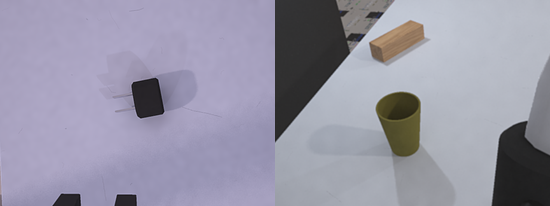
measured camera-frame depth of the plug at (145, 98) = 237 mm
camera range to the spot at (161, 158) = 255 mm
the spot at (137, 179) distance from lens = 255 mm
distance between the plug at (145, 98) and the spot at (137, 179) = 74 mm
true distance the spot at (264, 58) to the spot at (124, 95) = 131 mm
